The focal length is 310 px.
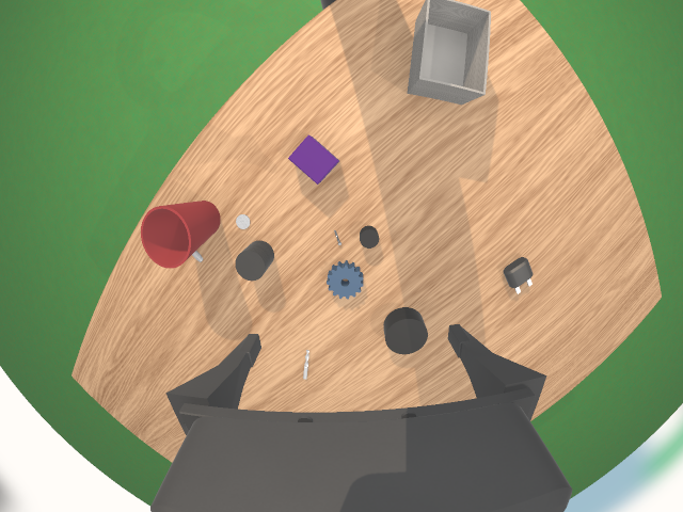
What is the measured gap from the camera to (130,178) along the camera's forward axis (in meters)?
1.200

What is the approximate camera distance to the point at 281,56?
1.067 ft

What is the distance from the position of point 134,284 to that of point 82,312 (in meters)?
1.731

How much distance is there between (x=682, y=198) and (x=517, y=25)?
6.911 feet

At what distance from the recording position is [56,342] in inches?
63.47

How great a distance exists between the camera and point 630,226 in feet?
1.198

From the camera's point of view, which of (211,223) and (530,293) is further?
(530,293)

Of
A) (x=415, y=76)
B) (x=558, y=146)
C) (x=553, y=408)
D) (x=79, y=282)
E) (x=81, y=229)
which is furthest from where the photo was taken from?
(x=553, y=408)

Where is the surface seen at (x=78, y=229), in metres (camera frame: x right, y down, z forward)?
(-1.516, -0.149, 1.297)

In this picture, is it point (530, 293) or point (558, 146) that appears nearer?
point (558, 146)

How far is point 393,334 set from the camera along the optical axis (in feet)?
1.325

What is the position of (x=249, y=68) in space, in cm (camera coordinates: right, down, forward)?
(-38.2, -75.7, 104.1)

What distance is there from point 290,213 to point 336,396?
0.316m

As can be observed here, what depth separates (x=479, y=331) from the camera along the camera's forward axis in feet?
1.430

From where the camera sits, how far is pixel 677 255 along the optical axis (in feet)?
3.837

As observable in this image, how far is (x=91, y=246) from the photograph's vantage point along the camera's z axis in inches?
52.18

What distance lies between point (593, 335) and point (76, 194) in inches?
86.05
